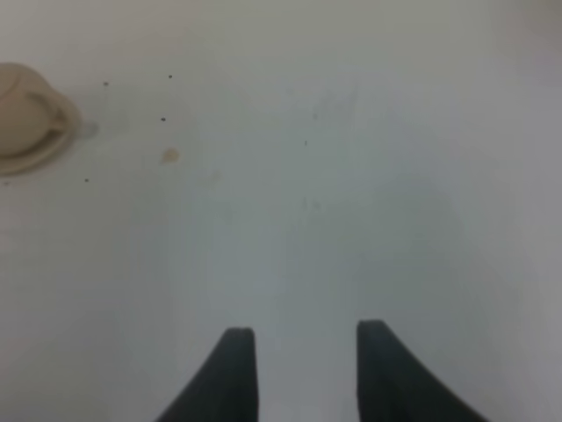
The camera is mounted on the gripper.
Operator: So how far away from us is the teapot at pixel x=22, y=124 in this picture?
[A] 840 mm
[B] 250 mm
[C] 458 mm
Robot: [C]
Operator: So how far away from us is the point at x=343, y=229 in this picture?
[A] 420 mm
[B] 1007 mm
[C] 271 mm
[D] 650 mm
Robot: [A]
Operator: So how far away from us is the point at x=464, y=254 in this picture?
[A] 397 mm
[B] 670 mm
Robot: [A]
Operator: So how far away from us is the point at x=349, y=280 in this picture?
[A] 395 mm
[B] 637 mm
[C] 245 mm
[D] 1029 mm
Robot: [A]
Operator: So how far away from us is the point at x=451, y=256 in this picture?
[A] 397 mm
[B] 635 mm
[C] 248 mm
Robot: [A]
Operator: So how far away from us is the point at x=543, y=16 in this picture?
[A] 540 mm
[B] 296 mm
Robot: [A]
